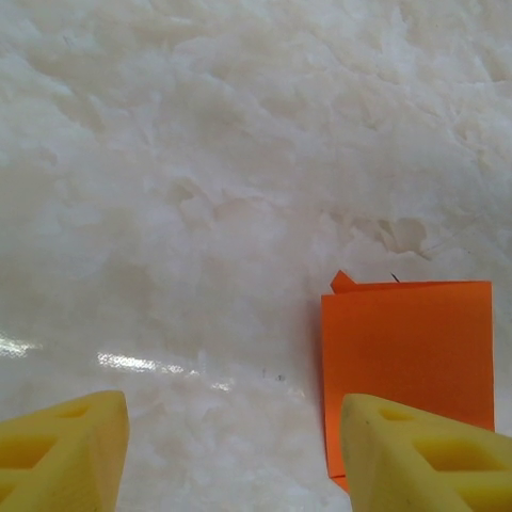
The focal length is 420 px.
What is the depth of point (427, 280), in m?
0.269
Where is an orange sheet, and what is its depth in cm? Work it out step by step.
Pixel: (411, 344)
Edge pixels: (323, 380), (492, 376)
Apparent size = √((492 - 323)² + (380 - 376)²) = 169 px
Actual size ≈ 8.4 cm
Distance from the camera = focal length · actual size / apparent size = 420 · 8.4 / 169 = 20.9 cm
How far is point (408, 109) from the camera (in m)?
0.297
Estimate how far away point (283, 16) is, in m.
0.272
